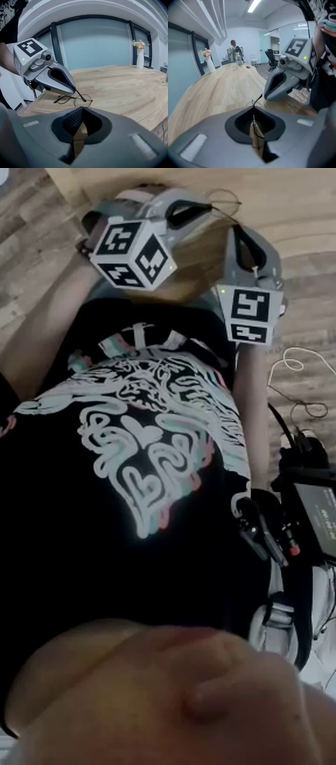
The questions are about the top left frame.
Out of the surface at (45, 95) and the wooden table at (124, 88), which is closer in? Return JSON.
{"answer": "wooden table at (124, 88)"}
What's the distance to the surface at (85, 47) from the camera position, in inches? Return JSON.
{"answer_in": 32.7}
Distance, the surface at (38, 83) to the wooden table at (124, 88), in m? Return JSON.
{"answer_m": 0.288}
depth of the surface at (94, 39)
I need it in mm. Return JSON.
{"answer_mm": 754}
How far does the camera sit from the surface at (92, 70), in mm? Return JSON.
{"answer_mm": 512}
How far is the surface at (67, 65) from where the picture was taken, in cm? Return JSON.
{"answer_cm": 100.4}
